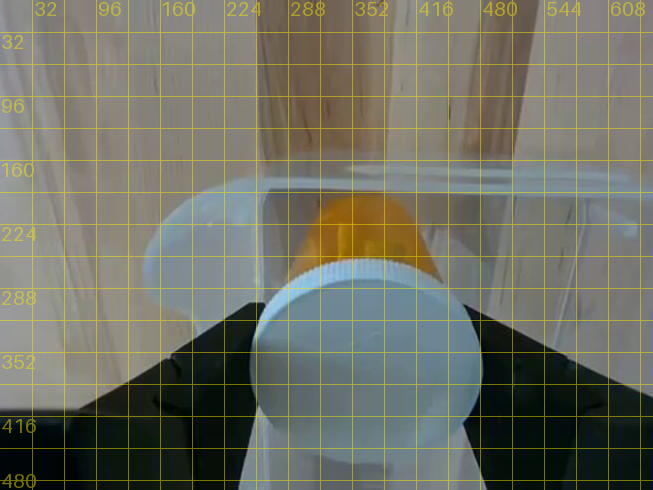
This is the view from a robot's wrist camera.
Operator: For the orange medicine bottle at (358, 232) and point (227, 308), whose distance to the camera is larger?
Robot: point (227, 308)
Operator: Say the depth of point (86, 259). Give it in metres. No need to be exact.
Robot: 0.17
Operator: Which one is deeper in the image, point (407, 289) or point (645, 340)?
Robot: point (645, 340)
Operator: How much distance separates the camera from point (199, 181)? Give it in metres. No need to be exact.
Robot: 0.16
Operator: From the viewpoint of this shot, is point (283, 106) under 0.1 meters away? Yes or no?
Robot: no
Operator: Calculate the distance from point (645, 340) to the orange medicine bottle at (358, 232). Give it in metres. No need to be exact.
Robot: 0.16
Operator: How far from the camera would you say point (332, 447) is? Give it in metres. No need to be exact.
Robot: 0.08
